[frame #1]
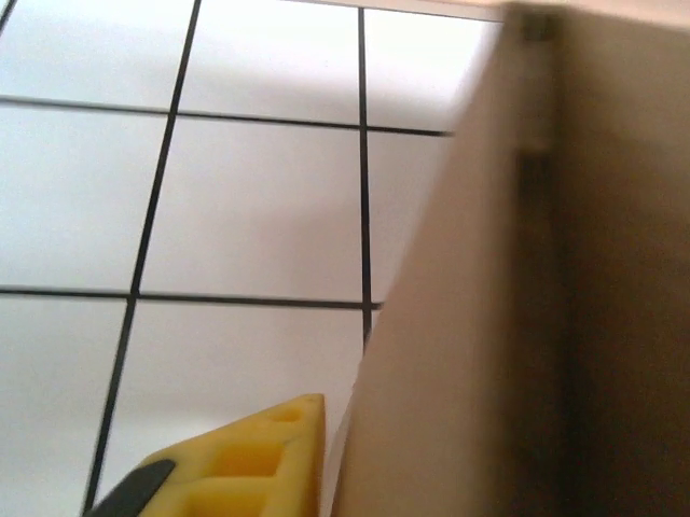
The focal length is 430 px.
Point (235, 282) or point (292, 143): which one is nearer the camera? point (235, 282)
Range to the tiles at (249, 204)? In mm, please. 203
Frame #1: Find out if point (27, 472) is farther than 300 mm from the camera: no
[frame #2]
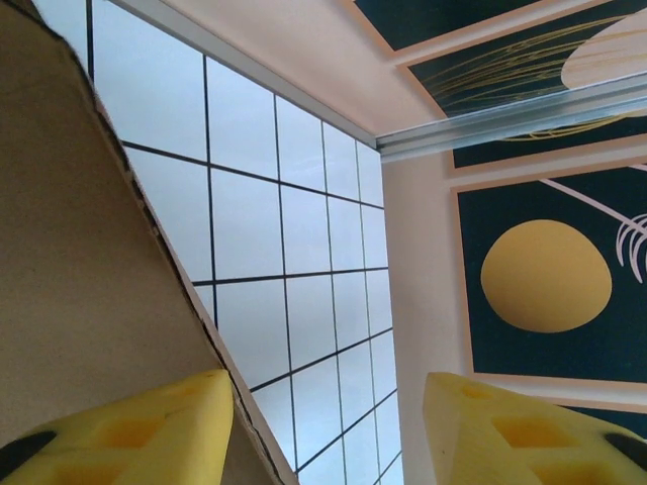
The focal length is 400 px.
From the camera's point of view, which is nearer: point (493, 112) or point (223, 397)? point (223, 397)
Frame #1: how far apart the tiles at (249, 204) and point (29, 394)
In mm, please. 116
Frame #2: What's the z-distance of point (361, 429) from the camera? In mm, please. 538
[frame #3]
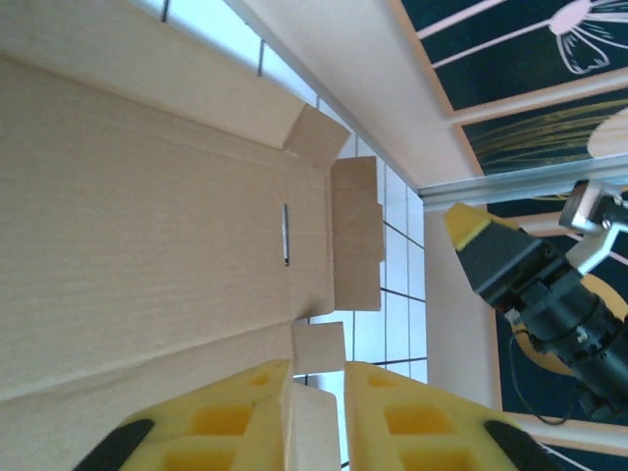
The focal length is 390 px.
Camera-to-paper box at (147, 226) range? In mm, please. 240
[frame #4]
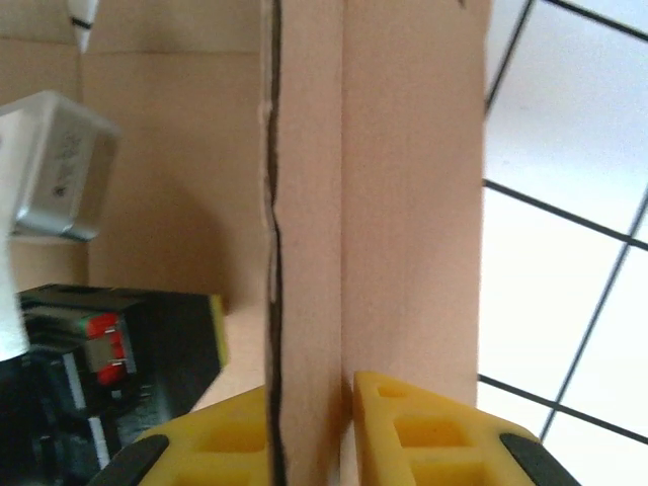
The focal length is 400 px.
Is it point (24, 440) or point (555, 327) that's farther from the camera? point (555, 327)
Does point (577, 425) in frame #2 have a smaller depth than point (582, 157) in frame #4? yes
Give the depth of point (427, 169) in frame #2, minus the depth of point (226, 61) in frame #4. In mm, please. 512
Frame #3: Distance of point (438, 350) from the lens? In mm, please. 740
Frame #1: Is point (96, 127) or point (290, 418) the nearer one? point (290, 418)
